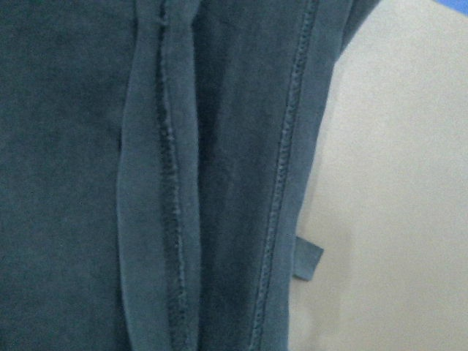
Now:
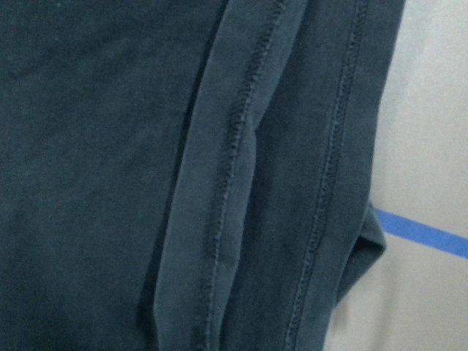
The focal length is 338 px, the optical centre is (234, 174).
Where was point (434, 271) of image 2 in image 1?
[430, 28]
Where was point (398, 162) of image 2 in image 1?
out of view
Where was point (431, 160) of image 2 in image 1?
out of view
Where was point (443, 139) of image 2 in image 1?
out of view
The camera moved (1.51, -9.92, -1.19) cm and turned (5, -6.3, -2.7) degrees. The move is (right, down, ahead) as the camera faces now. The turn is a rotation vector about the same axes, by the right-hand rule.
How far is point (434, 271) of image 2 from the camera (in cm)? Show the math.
Same point in image 1: (430, 28)
Lens distortion: small
With the camera's turn undone = (430, 28) rotated by (-5, 6.3, 2.7) degrees = (482, 63)
Disparity in y = 63 - 271 = -208 px
Pixels from centre = 63 - 174 = -111 px
Depth = (focal length * move down - pixels from centre * move ahead) / disparity = (338 * (-9.92) - (-111) * (-1.19)) / (-208) = (-3352.96 - 132.09) / (-208) = -3485.05 / (-208) = 16.8 cm
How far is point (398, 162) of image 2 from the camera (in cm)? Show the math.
Same point in image 1: out of view, so can't triangulate
Estimated depth ≈ 16.5 cm
